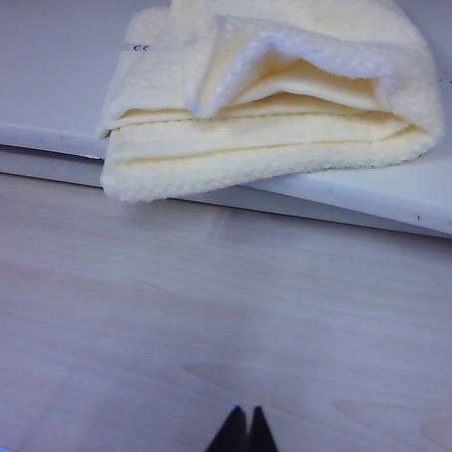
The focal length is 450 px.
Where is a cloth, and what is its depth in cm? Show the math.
Position in the image: (232, 91)
Edge pixels: (104, 108), (432, 60)
Span in the image = sqrt((432 - 104)^2 + (108 - 60)^2) = 331 px
Actual span: about 18.0 cm
Distance = focal length * actual span / span in the image = 450 * 18.0 / 331 = 24.5 cm
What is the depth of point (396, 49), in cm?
22.0
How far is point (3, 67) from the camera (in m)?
0.346
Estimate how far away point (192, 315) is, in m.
0.262
